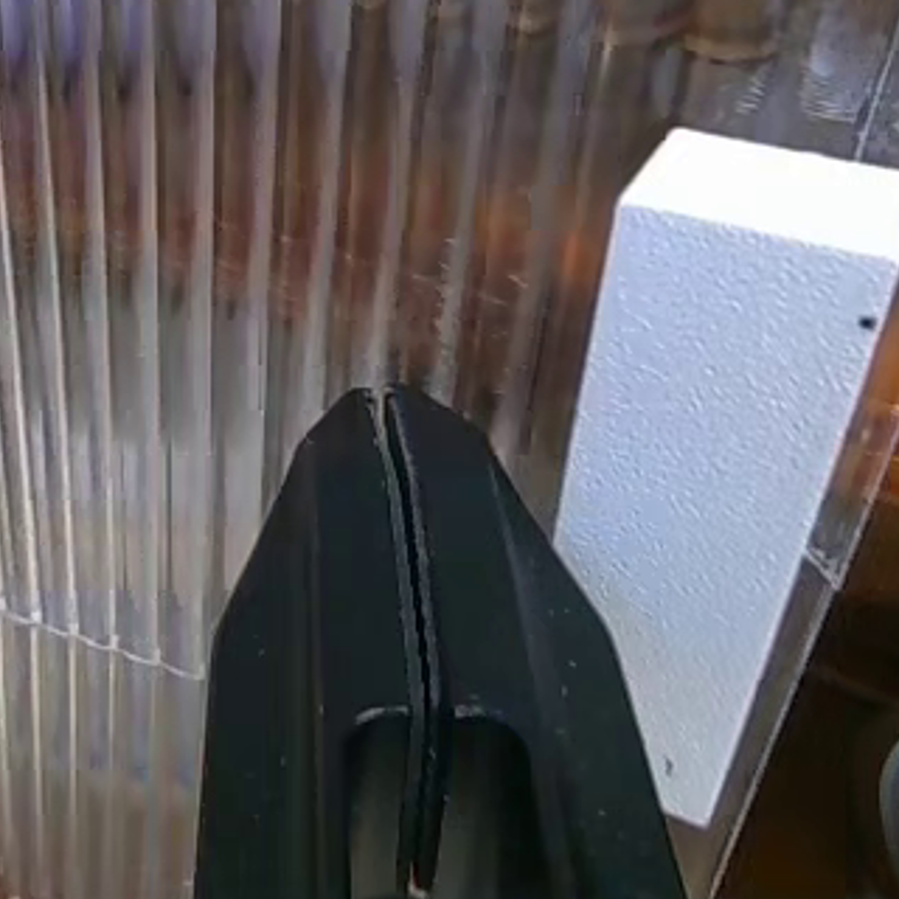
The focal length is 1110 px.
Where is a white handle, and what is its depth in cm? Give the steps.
Pixel: (745, 428)
Edges: (562, 482), (809, 536)
Span in pixels = sqrt((809 - 562)^2 + (536 - 482)^2) = 253 px
Actual span: about 1.7 cm
Distance from the camera = focal length * actual span / span in pixels = 1110 * 1.7 / 253 = 7.5 cm
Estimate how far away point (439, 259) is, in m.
0.119
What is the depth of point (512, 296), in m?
0.116
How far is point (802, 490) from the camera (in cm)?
7.6
